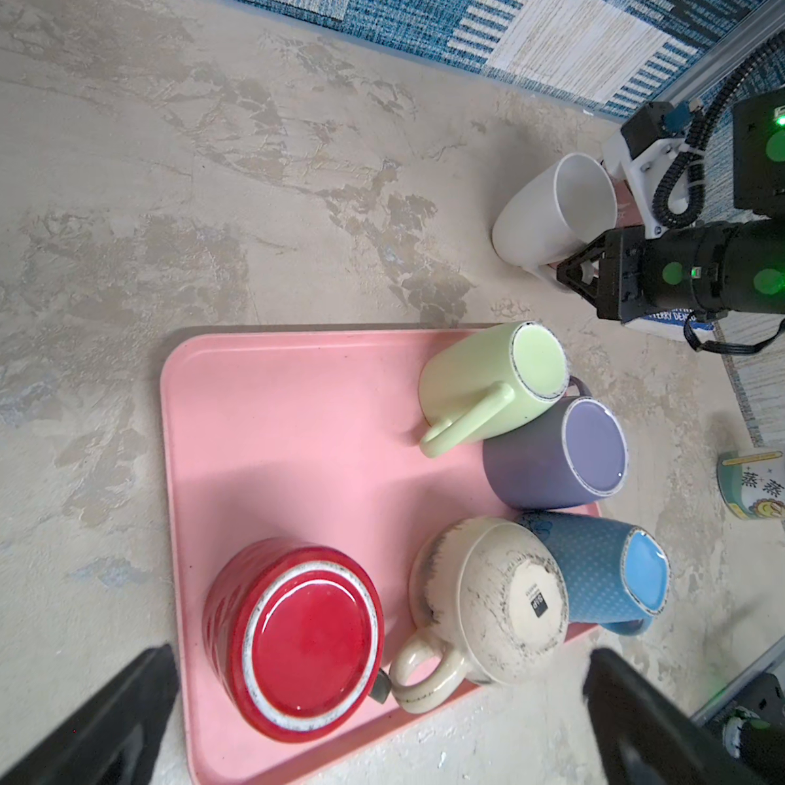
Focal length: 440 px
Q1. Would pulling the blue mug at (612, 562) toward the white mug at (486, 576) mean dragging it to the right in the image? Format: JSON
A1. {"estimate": "no"}

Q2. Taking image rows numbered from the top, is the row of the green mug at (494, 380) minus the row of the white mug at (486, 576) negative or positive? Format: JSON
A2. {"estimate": "negative"}

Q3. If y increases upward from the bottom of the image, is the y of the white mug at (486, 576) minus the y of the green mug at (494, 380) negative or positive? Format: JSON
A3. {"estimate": "negative"}

